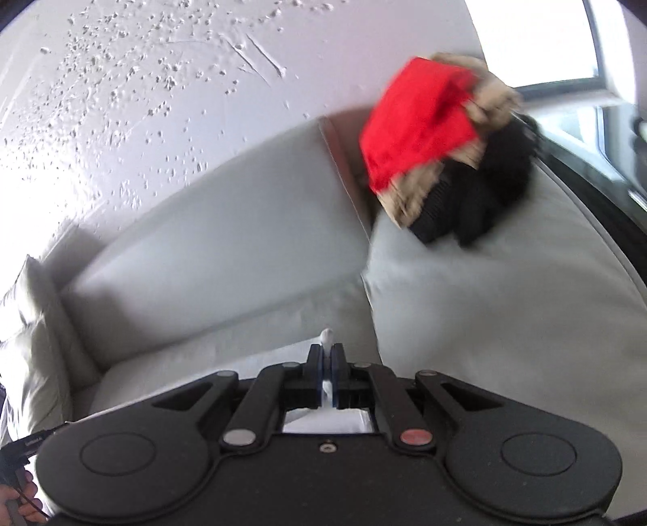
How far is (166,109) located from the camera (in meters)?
0.469

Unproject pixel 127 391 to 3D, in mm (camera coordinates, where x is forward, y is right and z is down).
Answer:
(536, -459, 265)

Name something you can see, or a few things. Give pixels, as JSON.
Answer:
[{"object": "white cloth", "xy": [323, 423]}]

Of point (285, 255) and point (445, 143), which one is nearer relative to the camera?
point (445, 143)

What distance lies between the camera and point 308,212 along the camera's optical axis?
1.554 ft

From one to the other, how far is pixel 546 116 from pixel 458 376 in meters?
0.665

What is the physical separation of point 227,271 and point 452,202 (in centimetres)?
39.5

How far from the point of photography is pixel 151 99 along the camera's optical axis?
44.8 cm

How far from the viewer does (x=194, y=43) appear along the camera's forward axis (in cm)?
38.6

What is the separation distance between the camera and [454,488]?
40 millimetres

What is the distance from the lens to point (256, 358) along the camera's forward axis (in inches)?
17.53

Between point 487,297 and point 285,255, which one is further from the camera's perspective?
point 285,255

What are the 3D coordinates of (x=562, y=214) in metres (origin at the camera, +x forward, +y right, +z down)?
(0.255, 0.264, -0.070)

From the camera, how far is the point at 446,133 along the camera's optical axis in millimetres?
289

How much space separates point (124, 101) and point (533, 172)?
0.747m

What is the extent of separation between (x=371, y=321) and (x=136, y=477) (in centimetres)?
38.7

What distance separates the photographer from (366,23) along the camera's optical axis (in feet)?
1.257

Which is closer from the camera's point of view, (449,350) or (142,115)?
(449,350)
